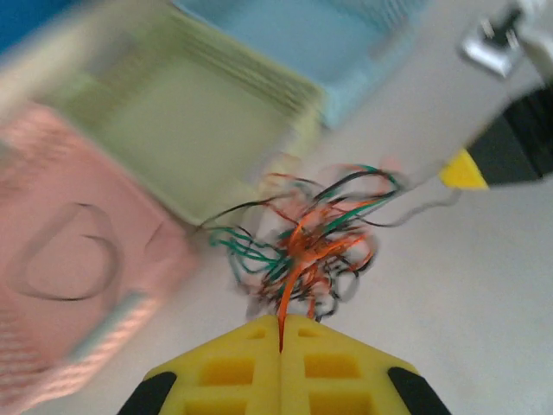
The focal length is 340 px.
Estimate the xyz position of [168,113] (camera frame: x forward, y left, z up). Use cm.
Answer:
(49.7, 15.8, 13.7)

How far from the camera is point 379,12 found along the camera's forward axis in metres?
0.490

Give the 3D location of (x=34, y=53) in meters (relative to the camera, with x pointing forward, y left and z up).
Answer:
(0.411, 0.297, 0.188)

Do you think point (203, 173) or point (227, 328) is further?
point (203, 173)

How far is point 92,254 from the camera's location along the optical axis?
16.45 inches

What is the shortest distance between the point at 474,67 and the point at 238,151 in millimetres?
349

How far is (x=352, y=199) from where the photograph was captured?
41.0cm

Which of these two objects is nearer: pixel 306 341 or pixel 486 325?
pixel 306 341

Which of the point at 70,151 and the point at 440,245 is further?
the point at 70,151

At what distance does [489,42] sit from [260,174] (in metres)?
0.219

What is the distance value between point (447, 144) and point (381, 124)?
0.280 ft

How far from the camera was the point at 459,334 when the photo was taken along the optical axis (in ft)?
1.104

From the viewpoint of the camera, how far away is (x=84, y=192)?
0.455 metres

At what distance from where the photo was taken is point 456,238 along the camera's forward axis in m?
0.375

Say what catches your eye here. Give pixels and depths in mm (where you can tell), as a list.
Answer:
- orange strand (292, 281)
- pink basket (51, 329): 384 mm

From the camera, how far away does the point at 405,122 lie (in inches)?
17.54

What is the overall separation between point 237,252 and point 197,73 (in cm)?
29.8

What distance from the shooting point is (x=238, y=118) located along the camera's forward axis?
0.478 meters
